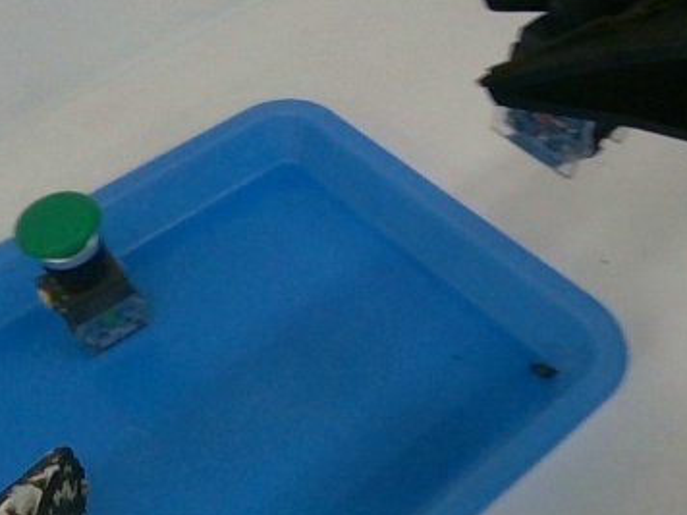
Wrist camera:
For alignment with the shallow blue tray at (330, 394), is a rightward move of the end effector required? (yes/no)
No.
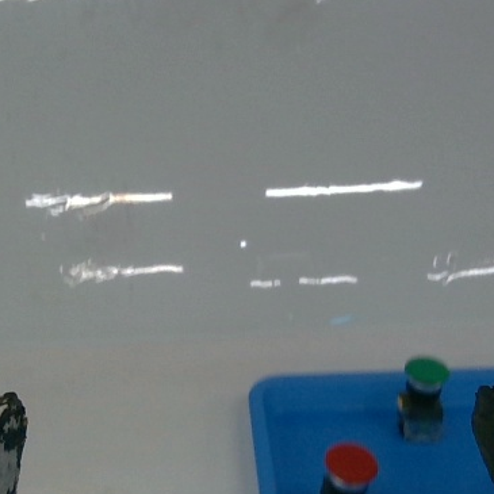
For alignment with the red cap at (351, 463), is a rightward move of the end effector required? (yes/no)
Yes.
